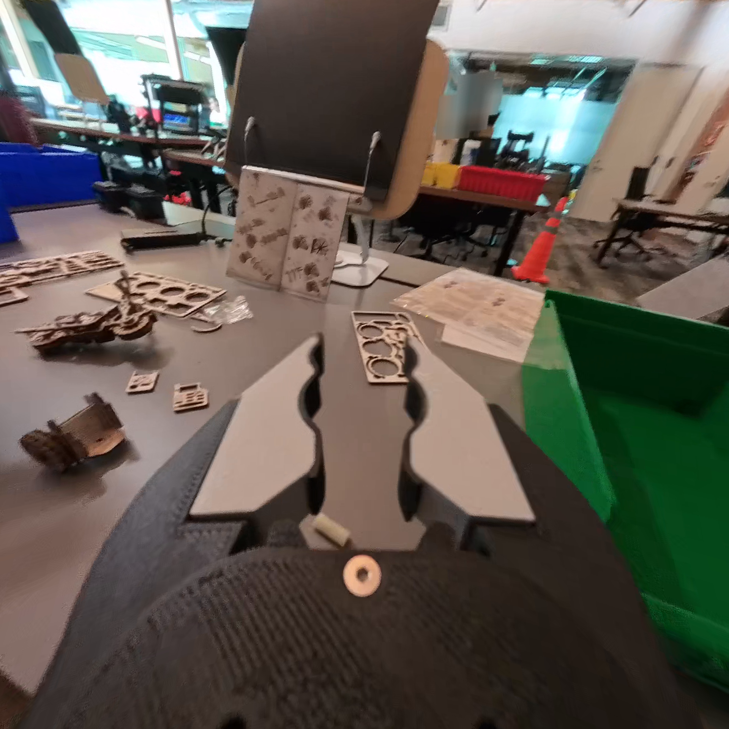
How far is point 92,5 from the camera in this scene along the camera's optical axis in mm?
4562

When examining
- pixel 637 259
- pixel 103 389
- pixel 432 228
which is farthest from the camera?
pixel 637 259

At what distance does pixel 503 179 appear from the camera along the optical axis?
1516mm

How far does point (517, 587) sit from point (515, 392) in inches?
13.36

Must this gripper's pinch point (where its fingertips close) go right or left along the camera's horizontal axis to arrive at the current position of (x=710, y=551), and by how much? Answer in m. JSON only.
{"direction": "right", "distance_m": 0.254}

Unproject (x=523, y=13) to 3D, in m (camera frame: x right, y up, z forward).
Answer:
(2.371, 5.220, 4.554)

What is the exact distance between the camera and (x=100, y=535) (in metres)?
0.193

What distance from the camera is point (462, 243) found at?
3469mm

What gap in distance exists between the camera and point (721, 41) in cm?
412.6

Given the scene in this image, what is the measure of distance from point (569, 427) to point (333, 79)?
1.806 feet

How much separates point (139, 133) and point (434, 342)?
2732 millimetres

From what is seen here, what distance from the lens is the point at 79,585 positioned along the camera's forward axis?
6.78 inches

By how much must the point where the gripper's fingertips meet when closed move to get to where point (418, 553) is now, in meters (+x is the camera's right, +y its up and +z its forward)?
(0.009, -0.048, -0.099)

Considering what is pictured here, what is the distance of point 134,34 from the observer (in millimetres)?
4852

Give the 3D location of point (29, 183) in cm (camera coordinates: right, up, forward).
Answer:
(-77.7, 42.0, 70.9)

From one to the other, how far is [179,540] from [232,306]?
1.390 ft

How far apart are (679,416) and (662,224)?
4807 millimetres

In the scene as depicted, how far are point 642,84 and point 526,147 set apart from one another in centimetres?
533.8

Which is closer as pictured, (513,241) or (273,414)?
(273,414)

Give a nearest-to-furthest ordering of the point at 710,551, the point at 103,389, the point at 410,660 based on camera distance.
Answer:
the point at 410,660, the point at 710,551, the point at 103,389

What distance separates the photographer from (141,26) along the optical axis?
4.888m

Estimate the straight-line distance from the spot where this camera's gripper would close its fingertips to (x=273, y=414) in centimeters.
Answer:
7.6

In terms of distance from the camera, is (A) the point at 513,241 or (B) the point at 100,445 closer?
(B) the point at 100,445

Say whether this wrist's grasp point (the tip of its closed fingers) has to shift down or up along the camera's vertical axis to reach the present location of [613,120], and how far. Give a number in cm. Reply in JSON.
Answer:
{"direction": "up", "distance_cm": 389.3}

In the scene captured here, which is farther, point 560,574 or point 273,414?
point 273,414

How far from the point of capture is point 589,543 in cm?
5.8

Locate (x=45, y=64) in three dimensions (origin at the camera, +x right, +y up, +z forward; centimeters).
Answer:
(-420.2, 395.2, 402.8)
